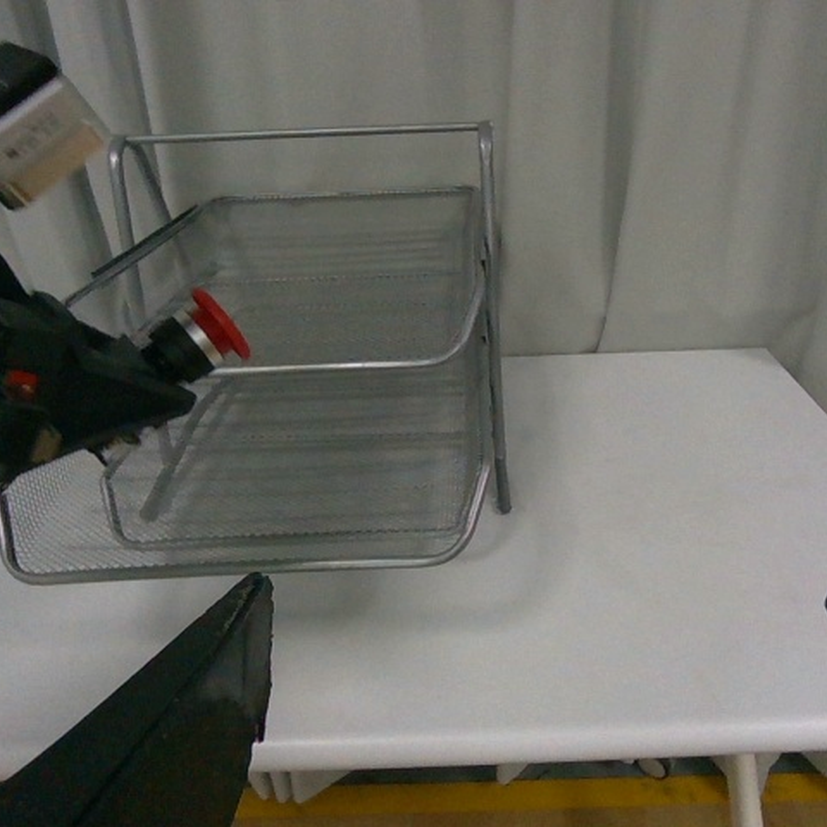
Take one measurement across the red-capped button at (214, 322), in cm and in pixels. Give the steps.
Real span ≈ 3.7 cm
Opposite edges: (191, 294), (245, 359)
Span in pixels = √((245 − 191)² + (359 − 294)²) = 85 px
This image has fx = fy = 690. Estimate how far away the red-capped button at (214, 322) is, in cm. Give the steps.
Distance = focal length × real span / span in pixels = 690 × 3.7 / 85 = 30.0 cm
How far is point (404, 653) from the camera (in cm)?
42.0
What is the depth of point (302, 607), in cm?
45.4
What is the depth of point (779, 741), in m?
0.365
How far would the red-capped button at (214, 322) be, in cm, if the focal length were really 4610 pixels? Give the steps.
Distance = focal length × real span / span in pixels = 4610 × 3.7 / 85 = 200.7 cm
